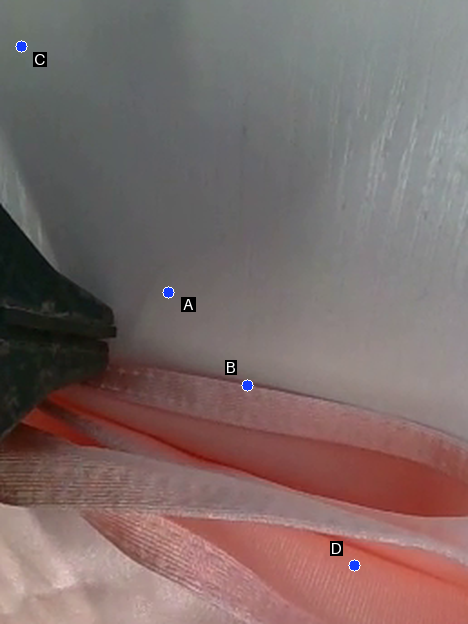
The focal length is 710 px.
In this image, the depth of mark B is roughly 13.6 cm.
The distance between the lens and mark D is 14.2 cm.
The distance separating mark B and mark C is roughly 7.3 cm.
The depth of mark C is 12.4 cm.
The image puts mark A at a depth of 13.6 cm.
